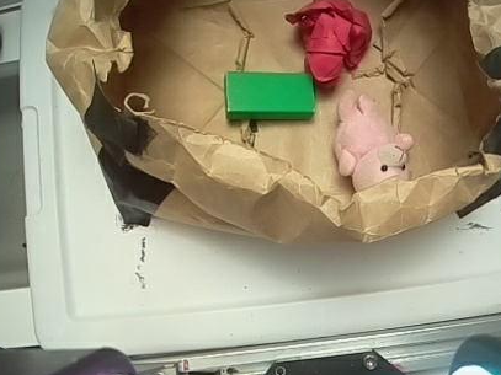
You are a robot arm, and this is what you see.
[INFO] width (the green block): 1.3 in
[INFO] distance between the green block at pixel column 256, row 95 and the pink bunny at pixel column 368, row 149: 3.5 in
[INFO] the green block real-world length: 2.5 in
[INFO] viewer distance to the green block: 11.4 in
